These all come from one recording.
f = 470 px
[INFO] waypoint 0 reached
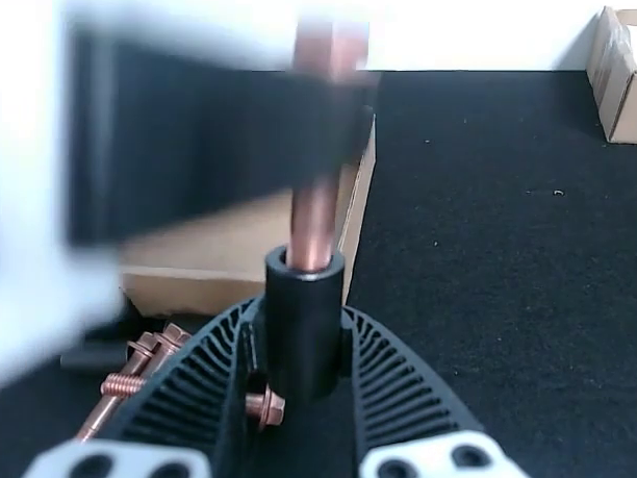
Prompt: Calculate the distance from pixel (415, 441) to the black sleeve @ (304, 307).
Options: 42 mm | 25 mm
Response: 42 mm

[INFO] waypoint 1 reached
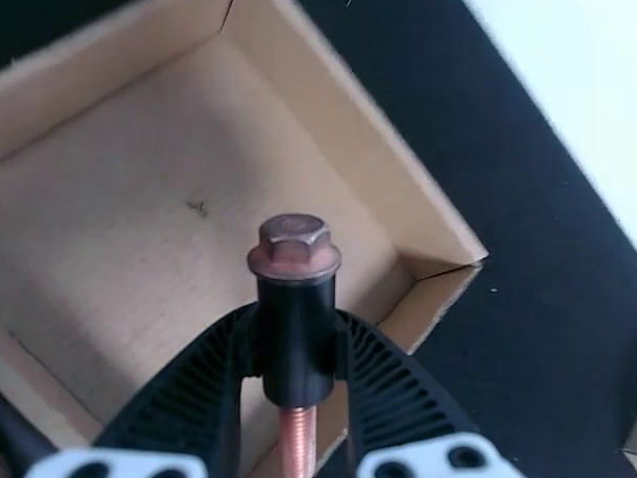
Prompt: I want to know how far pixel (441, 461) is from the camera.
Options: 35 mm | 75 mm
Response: 75 mm

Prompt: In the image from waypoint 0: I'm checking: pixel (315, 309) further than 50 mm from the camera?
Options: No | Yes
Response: Yes

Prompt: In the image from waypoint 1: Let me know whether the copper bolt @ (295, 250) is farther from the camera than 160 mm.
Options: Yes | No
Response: No

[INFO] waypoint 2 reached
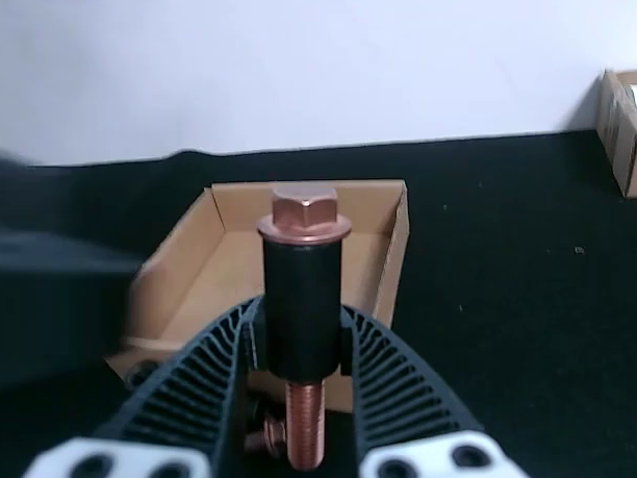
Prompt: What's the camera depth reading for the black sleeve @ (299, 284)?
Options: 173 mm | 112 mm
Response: 112 mm

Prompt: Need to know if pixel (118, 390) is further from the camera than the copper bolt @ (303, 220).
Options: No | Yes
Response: Yes

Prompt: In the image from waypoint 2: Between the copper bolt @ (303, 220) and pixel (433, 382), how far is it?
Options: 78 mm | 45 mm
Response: 45 mm

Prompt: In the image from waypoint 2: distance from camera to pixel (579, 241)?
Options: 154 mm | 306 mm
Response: 306 mm

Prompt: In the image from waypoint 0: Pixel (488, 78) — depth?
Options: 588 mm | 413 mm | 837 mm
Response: 413 mm

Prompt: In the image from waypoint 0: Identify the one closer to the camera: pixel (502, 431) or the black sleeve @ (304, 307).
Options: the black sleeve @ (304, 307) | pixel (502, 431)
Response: the black sleeve @ (304, 307)

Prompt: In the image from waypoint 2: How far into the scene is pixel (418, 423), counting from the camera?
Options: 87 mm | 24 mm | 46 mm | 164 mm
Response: 87 mm

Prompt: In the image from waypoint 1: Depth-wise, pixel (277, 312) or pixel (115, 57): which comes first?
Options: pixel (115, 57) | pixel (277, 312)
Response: pixel (277, 312)

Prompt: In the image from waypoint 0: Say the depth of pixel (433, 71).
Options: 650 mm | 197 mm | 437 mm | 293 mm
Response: 437 mm

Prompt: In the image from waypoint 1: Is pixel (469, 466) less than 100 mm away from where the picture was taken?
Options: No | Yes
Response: Yes

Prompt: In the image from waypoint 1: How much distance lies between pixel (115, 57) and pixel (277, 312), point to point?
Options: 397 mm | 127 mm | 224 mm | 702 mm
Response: 127 mm

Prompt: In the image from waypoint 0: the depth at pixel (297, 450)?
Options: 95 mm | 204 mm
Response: 204 mm

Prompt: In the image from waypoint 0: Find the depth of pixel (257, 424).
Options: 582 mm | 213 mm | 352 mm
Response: 213 mm

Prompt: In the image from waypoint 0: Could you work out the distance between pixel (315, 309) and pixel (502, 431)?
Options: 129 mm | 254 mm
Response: 129 mm

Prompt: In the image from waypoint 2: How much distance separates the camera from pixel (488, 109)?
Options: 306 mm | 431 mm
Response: 431 mm

